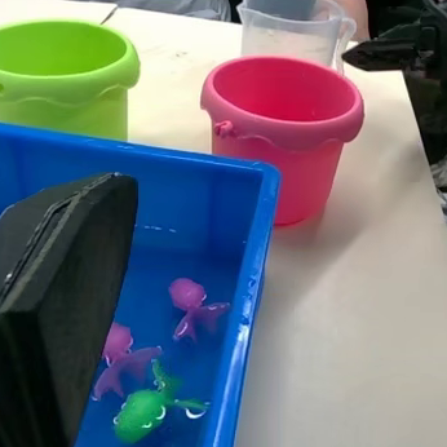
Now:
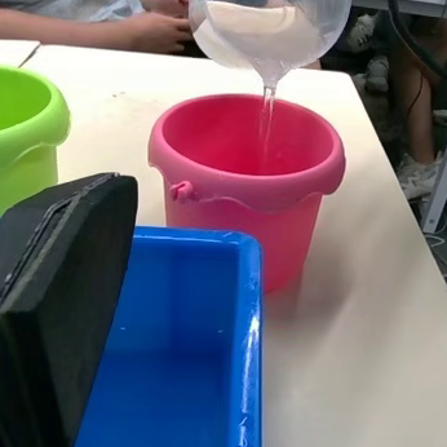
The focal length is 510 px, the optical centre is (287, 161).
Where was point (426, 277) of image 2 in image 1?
[434, 226]
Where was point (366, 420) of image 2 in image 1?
[357, 325]
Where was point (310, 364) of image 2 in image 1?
[319, 280]
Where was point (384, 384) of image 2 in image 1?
[378, 302]
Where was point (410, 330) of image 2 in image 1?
[409, 265]
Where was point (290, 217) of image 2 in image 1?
[311, 158]
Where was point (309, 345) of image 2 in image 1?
[320, 266]
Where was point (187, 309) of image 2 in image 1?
[221, 220]
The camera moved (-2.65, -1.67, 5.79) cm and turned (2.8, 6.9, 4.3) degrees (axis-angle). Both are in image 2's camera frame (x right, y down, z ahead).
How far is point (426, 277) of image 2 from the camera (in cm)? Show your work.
In image 1: (434, 226)
Lens distortion: small
Without the rotation = (434, 226) rotated by (-2.8, -6.9, -4.3) degrees = (375, 241)
Shift in x = 375 - 426 = -51 px
Pixels from centre = 375 - 287 = 88 px
Depth = (focal length * move right - pixels from centre * move ahead) / shift = (510 * (-2.65) - 88 * 5.79) / (-51) = (-1351.5 - 509.52) / (-51) = -1861.02 / (-51) = 36.5 cm
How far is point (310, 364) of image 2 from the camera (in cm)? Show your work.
In image 1: (319, 280)
Lens distortion: small
Without the rotation = (319, 280) rotated by (-2.8, -6.9, -4.3) degrees = (267, 306)
Shift in y = 306 - 364 = -58 px
Pixels from centre = 306 - 161 = 145 px
Depth = (focal length * move down - pixels from centre * move ahead) / shift = (510 * (-1.67) - 145 * 5.79) / (-58) = (-851.7 - 839.55) / (-58) = -1691.25 / (-58) = 29.2 cm
